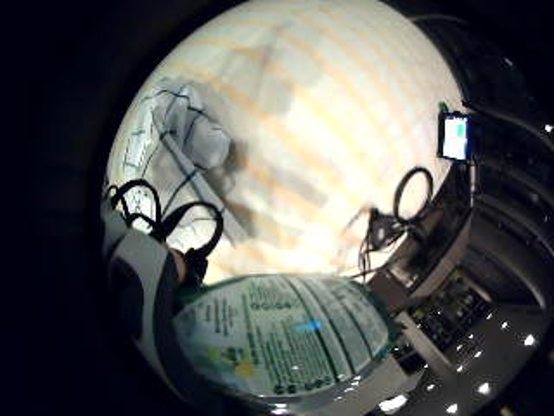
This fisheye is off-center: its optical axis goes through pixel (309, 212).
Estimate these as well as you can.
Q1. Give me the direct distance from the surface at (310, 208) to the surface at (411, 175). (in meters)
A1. 0.233

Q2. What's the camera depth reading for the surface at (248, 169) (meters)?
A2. 0.170

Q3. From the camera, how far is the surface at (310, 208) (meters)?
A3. 0.222

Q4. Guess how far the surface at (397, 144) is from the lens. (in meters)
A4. 0.208

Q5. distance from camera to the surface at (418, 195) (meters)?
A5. 0.279

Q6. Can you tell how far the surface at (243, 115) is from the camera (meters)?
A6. 0.137

